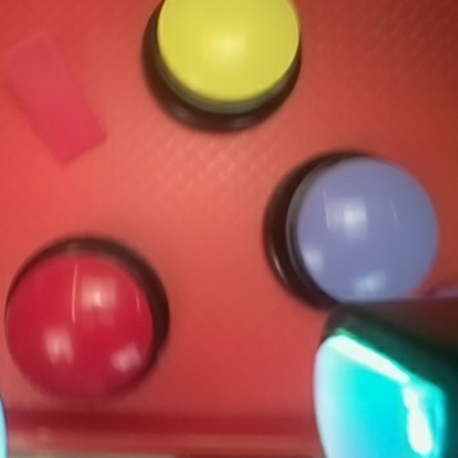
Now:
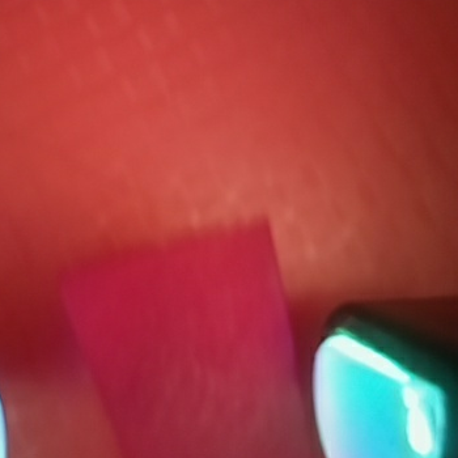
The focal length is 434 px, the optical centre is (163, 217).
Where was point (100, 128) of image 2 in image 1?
[18, 37]
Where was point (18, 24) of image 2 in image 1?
out of view
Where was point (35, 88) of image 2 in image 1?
out of view
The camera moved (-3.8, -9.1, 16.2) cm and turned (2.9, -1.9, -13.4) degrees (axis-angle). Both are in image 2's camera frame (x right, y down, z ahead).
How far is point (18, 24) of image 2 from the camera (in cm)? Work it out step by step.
Same point in image 1: out of view, so can't triangulate
Estimated depth ≈ 10.4 cm
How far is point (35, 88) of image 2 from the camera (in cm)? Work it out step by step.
Same point in image 1: out of view, so can't triangulate
Estimated depth ≈ 10.3 cm
